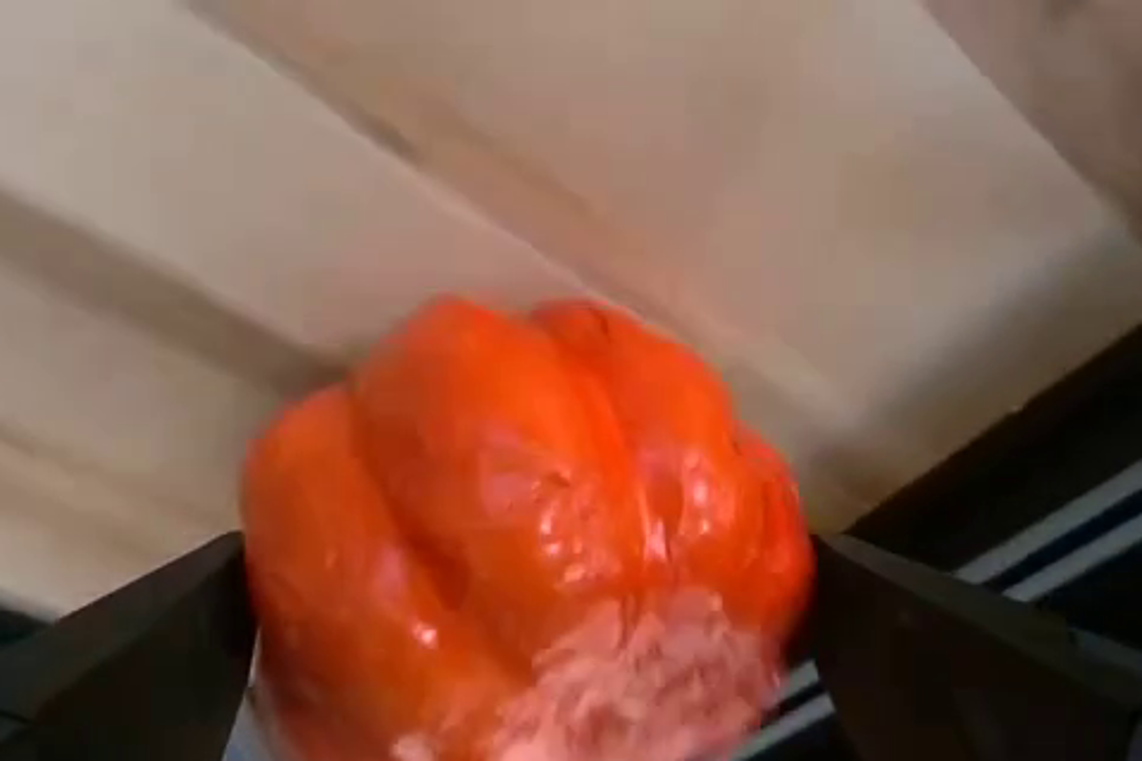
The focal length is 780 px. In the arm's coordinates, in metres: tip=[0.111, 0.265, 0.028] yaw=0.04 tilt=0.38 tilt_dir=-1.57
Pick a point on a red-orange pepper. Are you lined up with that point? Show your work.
Red-orange pepper: at (525, 595)
Going straight down, the gripper lands at: (545, 565)
Gap right in the picture ≈ -0.004 m
Gap up in the picture ≈ 0.021 m, ignoring height (the point only appears below the landing spot because of the viewpoint)
Picture right, in the arm's axes = (cos(yaw), sin(yaw)) = (cos(0.04), sin(0.04)) = (0.999, 0.040)
Picture up, in the arm's axes = (-sin(yaw), cos(yaw)) = (-0.040, 0.999)
Move = gap right · picture right + gap up · picture up = -0.004 · (0.999, 0.040) + 0.021 · (-0.040, 0.999) = (-0.005, 0.021) m
New position = tip + move = (0.111, 0.265) + (-0.005, 0.021) = (0.106, 0.286) m
Distance to move = √((-0.005)² + 0.021²) = 0.022 m
Lined up (within 0.02 m)? 0.022 ≥ 0.02, so no
